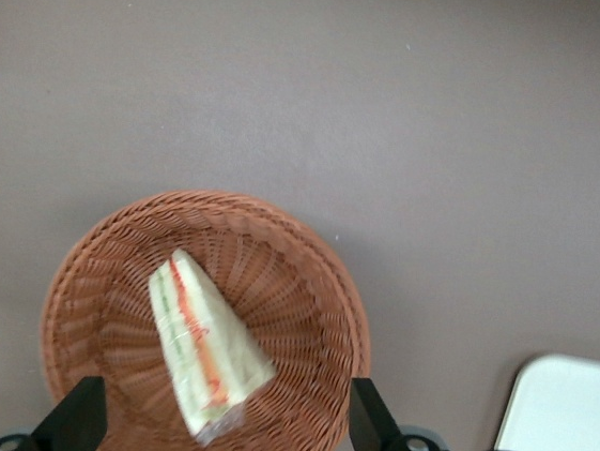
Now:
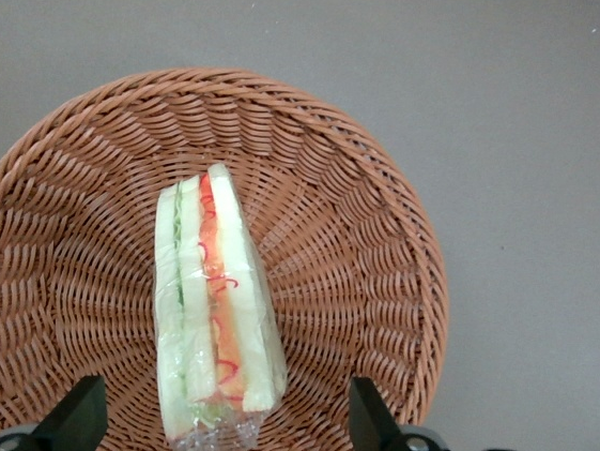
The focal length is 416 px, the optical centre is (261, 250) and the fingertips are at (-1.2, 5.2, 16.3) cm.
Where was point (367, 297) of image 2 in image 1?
[313, 294]
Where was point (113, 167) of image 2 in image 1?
[114, 271]
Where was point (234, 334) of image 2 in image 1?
[212, 364]
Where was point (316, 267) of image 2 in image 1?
[268, 289]
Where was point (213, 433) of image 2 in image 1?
[216, 424]
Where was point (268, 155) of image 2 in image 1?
[210, 226]
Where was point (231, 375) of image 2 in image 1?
[217, 388]
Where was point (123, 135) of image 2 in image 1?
[112, 253]
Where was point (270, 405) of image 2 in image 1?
[243, 398]
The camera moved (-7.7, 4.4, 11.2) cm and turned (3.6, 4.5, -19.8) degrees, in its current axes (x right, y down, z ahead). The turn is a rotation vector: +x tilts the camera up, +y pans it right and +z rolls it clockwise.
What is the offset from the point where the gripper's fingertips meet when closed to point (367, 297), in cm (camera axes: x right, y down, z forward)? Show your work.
Match in image 1: (313, 294)
Lens distortion: small
Without the rotation = (313, 294) rotated by (-3.6, -4.5, 19.8) degrees = (259, 329)
Shift in x = 259 − 367 = -108 px
Pixels from centre = 259 − 261 = -2 px
Depth = (focal length × move right − pixels from centre × move ahead) / shift = (416 × (-7.7) − (-2) × 11.2) / (-108) = (-3203.2 − (-22.4)) / (-108) = -3180.8 / (-108) = 29.5 cm
Right of the camera = (x − centre x) × depth / focal length = (367 − 261) × 29.5 / 416 = 7.5 cm
Down from the camera = (y − centre y) × depth / focal length = (297 − 250) × 29.5 / 416 = 3.3 cm
From the fingertips = (right, down, depth) − fingertips = (7.5, 3.3, 29.5) − (-1.2, 5.2, 16.3) = (8.7, -1.9, 13.2) cm
Between the fingers? no
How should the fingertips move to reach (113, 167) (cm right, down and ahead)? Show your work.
Match in image 1: (114, 271)
Lens distortion: small
Without the rotation = (114, 271) rotated by (-3.6, -4.5, 19.8) degrees = (74, 239)
Shift in y = 239 − 167 = 72 px
Pixels from centre = 239 − 250 = -11 px
Depth = (focal length × move down − pixels from centre × move ahead) / shift = (416 × 4.4 − (-11) × 11.2) / 72 = (1830.4 − (-123.2)) / 72 = 1953.6 / 72 = 27.1 cm
Right of the camera = (x − centre x) × depth / focal length = (113 − 261) × 27.1 / 416 = -9.6 cm
Down from the camera = (y − centre y) × depth / focal length = (167 − 250) × 27.1 / 416 = -5.4 cm
From the fingertips = (right, down, depth) − fingertips = (-9.6, -5.4, 27.1) − (-1.2, 5.2, 16.3) = (-8.4, -10.6, 10.8) cm
Between the fingers? no
